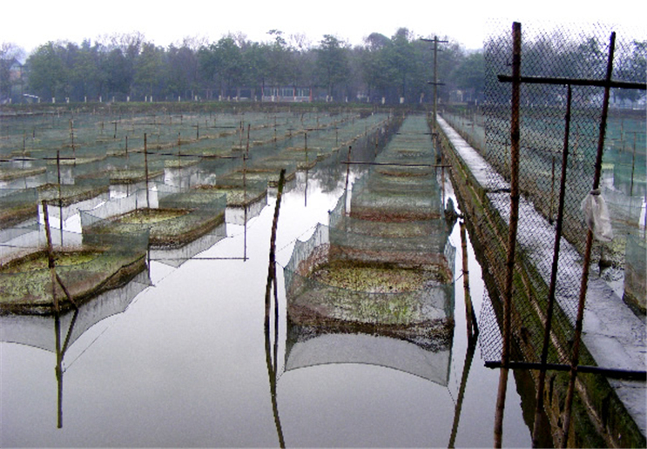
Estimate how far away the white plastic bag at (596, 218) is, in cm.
476.6
